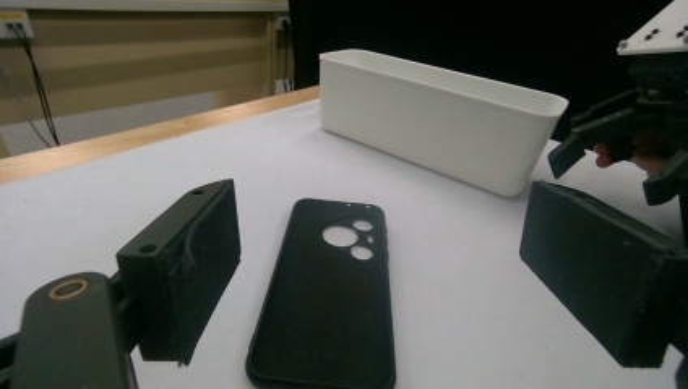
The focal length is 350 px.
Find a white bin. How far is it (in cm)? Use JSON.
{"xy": [438, 117], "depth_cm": 37.0}
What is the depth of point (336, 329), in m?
0.21
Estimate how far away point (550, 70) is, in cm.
83.5
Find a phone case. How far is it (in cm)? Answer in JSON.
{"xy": [325, 305], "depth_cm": 22.5}
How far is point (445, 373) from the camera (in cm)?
19.7
